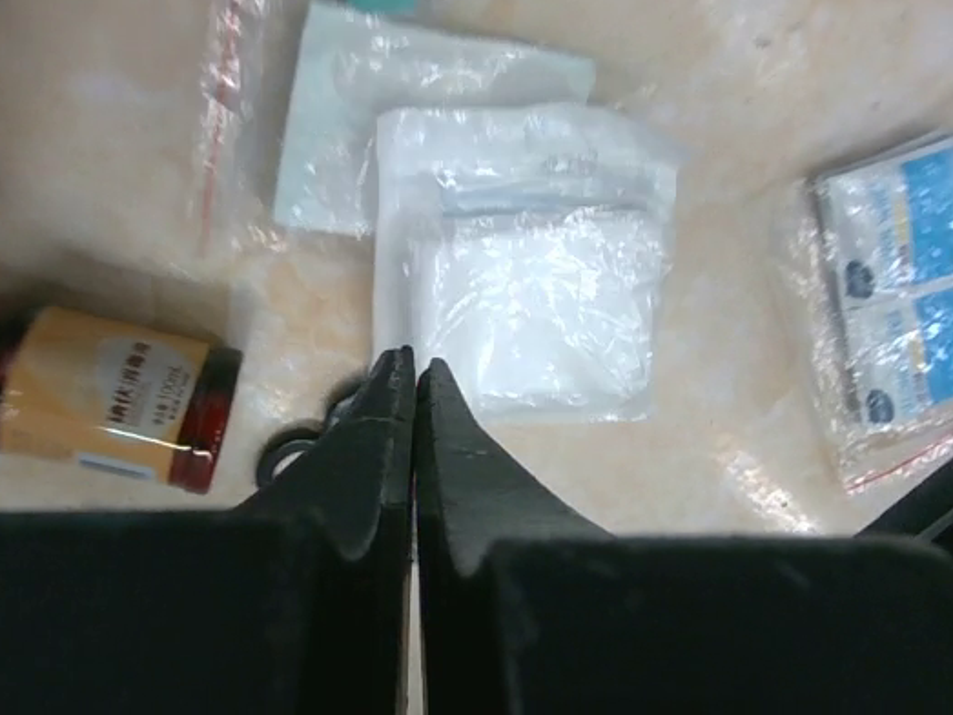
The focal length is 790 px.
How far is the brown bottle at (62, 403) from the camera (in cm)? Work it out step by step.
Actual size ≈ 4.1 cm
Endpoints: (50, 458), (83, 314)
Size in pixels = sqrt((83 - 50)^2 + (458 - 314)^2) = 148 px
Depth = focal length * actual size / size in pixels = 790 * 4.1 / 148 = 21.9 cm
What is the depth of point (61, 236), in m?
0.242
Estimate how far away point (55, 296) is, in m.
0.247
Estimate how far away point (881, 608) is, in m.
0.031
